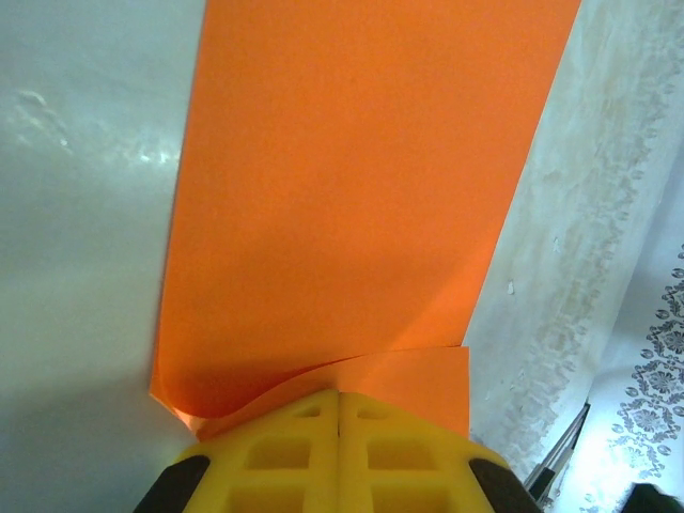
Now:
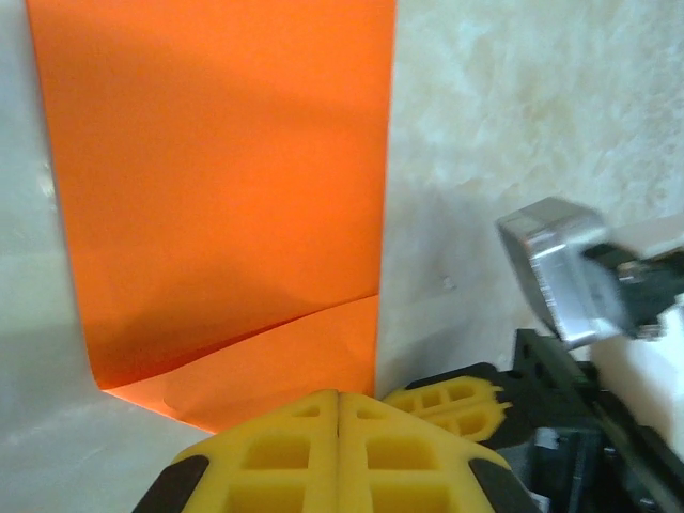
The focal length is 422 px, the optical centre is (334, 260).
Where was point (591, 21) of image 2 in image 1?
[663, 22]
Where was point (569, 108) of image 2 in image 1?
[625, 113]
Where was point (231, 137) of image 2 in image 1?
[388, 46]
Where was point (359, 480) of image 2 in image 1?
on the gripper
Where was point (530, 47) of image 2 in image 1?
[625, 33]
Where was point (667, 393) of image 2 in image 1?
out of view
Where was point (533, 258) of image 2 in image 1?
moved
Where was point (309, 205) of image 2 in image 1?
[436, 172]
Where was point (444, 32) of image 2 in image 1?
out of view
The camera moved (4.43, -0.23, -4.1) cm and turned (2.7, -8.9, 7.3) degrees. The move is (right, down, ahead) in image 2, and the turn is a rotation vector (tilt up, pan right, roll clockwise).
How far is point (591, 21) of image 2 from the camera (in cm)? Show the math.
In image 1: (663, 22)
Lens distortion: small
Corrected for the turn = (663, 22) rotated by (-2.7, 8.9, -7.3) degrees = (733, -32)
Disparity in x = 733 - 591 = 142 px
Pixels from centre = 733 - 334 = 399 px
Depth = (focal length · move right - pixels from centre · move ahead) / disparity = (422 · 4.43 - 399 · (-4.1)) / 142 = (1869.46 - (-1635.9)) / 142 = 3505.36 / 142 = 24.7 cm
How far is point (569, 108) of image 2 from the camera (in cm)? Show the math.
In image 1: (625, 113)
Lens distortion: small
Corrected for the turn = (625, 113) rotated by (-2.7, 8.9, -7.3) degrees = (704, 74)
Disparity in x = 704 - 569 = 135 px
Pixels from centre = 704 - 334 = 370 px
Depth = (focal length · move right - pixels from centre · move ahead) / disparity = (422 · 4.43 - 370 · (-4.1)) / 135 = (1869.46 - (-1517)) / 135 = 3386.46 / 135 = 25.1 cm
